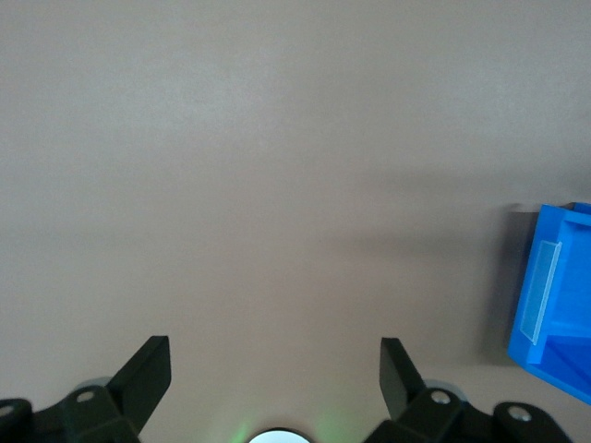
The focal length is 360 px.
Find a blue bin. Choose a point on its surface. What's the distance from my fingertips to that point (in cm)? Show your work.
Where the fingertips would meet: pixel (275, 360), depth ≈ 16.4 cm
Blue bin: pixel (555, 295), depth ≈ 49.6 cm
Ahead = object depth - fingertip depth = 49.6 - 16.4 = 33.2 cm
Right of the fingertips ≈ 37.0 cm
Down from the fingertips ≈ 3.6 cm
Distance = sqrt(ahead^2 + right^2 + down^2) = sqrt(33.2^2 + 37.0^2 + 3.6^2) = 49.8 cm
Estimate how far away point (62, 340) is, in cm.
64.8
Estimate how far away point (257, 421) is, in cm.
66.1
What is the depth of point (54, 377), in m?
0.67
